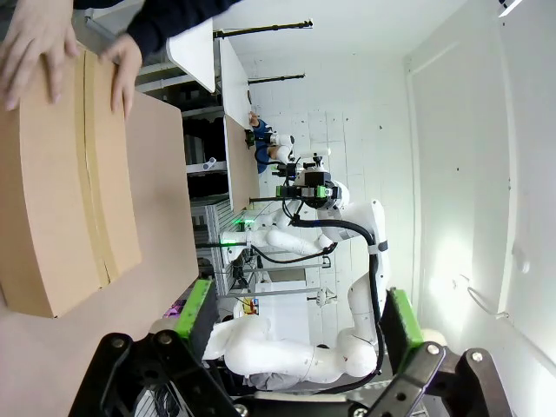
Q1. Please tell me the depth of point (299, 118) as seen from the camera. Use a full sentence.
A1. Point (299, 118) sits 3.24 metres from the camera.

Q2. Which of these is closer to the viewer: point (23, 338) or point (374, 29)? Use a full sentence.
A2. Measured from the camera, the closer of point (23, 338) and point (374, 29) is point (23, 338).

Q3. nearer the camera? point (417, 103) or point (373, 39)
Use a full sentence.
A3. Comparing point (417, 103) with point (373, 39), the nearer to the camera is point (373, 39).

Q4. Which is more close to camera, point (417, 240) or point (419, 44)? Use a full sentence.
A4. In the depth comparison of point (417, 240) and point (419, 44), the closer one is point (419, 44).

